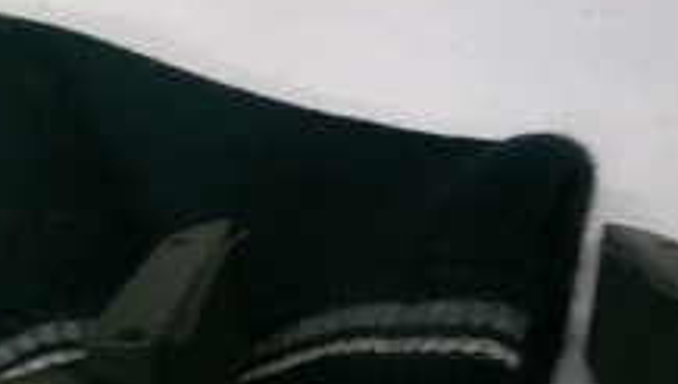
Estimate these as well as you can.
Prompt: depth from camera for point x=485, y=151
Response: From where the picture was taken, point x=485, y=151 is about 121 mm away.

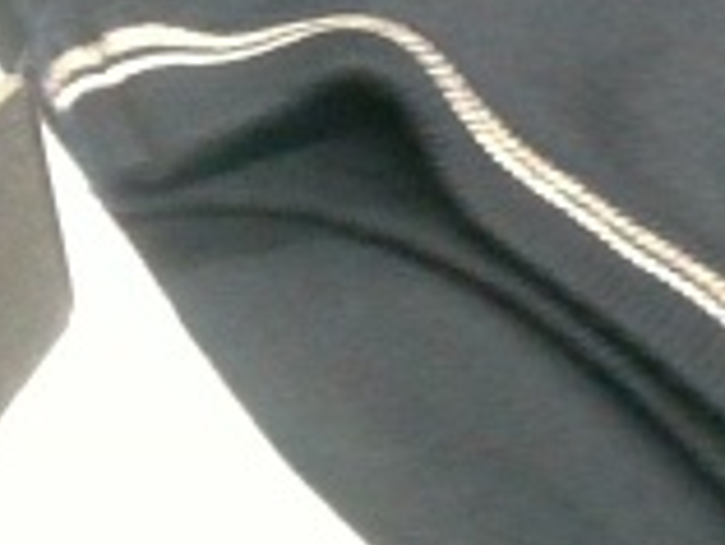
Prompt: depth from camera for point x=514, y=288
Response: From where the picture was taken, point x=514, y=288 is about 164 mm away.

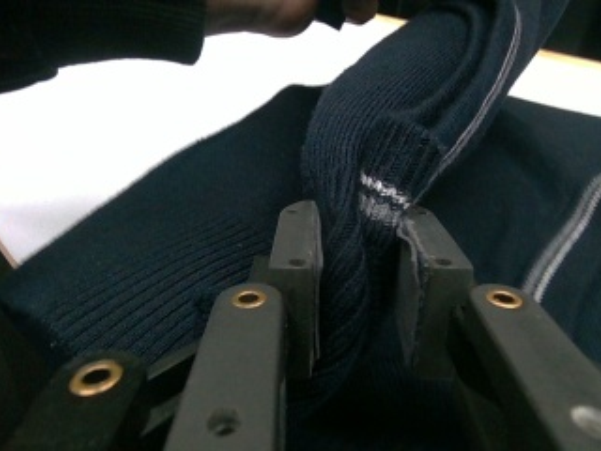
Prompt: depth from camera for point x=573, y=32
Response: From where the picture was taken, point x=573, y=32 is about 1471 mm away.

